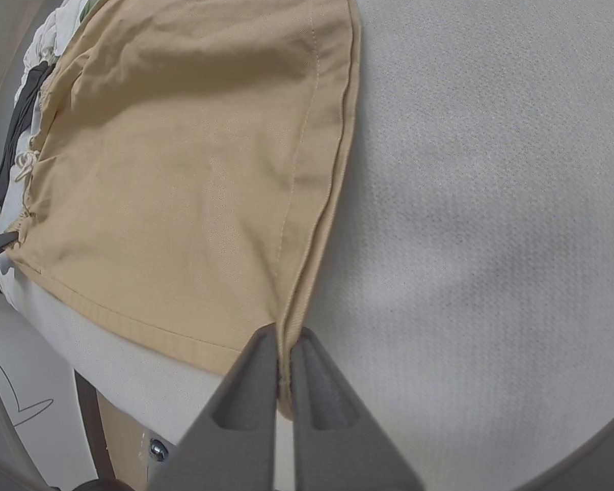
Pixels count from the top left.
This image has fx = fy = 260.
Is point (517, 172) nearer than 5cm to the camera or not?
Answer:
Nope.
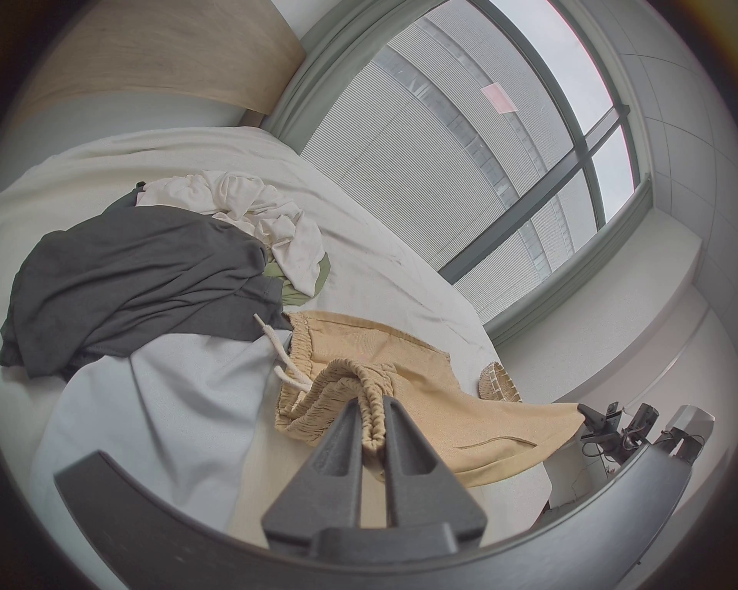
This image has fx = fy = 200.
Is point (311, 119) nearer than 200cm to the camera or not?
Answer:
Yep.
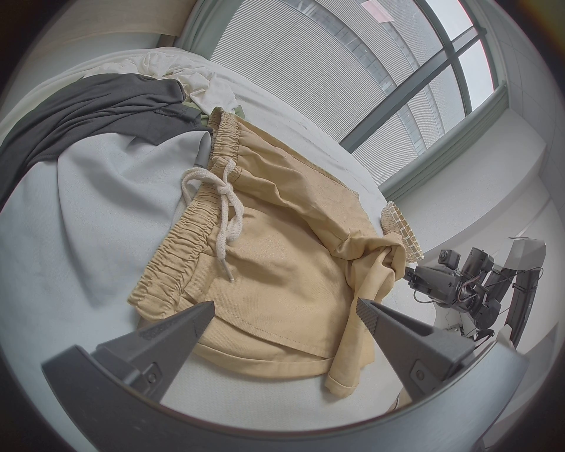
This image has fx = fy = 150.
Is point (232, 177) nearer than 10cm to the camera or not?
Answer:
Nope.
